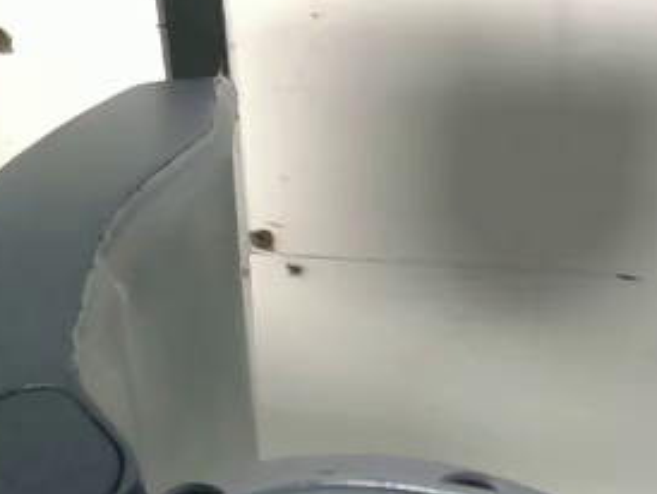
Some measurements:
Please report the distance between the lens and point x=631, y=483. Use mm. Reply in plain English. 340 mm, roughly.
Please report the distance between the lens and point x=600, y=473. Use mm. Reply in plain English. 339 mm, roughly.
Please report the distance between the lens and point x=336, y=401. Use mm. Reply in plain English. 338 mm, roughly.
